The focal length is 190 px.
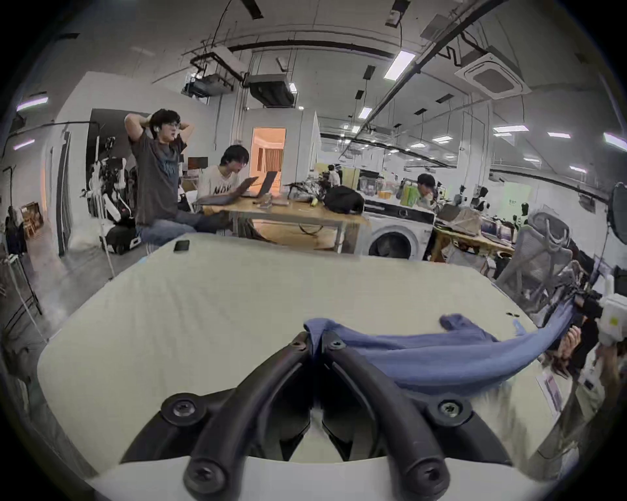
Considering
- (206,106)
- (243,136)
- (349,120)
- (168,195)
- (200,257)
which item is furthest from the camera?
(349,120)

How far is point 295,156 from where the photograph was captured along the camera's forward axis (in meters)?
5.426

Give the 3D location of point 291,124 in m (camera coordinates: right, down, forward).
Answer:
(-0.691, -4.006, 4.964)

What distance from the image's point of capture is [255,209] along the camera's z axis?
0.990m

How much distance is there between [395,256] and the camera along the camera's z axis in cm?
136.8

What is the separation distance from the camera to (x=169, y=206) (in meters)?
1.035

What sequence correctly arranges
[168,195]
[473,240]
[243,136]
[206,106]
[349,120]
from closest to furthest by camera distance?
1. [168,195]
2. [473,240]
3. [206,106]
4. [243,136]
5. [349,120]

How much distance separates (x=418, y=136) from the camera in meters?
6.383

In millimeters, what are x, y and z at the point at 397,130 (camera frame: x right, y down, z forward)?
(3625, -5209, 6393)

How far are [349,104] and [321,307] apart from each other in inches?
323.39

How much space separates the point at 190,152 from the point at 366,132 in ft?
21.656

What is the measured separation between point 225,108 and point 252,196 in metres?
5.372

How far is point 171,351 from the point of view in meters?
0.303

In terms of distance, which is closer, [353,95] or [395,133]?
[353,95]

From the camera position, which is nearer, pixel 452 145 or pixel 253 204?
pixel 253 204

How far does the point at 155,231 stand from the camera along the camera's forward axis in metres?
0.901

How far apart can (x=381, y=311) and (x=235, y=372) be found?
467mm

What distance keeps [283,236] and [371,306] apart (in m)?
1.059

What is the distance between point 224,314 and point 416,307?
0.640m

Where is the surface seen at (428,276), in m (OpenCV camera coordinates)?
(0.593, 0.134, 0.842)

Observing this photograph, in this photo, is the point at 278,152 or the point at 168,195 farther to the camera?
the point at 278,152

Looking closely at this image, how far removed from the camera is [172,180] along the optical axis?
1018 mm

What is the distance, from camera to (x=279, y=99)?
13.641 ft
